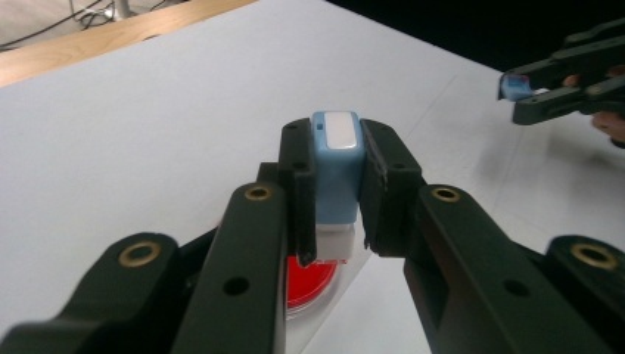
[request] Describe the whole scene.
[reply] A dark gripper holds a light blue and white stamp-like block above a round red item on a pale tabletop. At the right, a second dark gripper holds a small blue object. A light wooden edge and some cables are visible at the top left.
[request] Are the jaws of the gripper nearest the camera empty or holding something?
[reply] They are closed around an object.
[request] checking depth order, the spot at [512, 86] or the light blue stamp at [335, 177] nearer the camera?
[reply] light blue stamp
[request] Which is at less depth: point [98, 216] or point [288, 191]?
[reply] point [288, 191]
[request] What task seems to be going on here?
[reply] Inking a stamp
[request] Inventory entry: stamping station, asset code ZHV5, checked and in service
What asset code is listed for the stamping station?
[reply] ZHV5
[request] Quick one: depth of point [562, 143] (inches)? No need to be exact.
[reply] 13
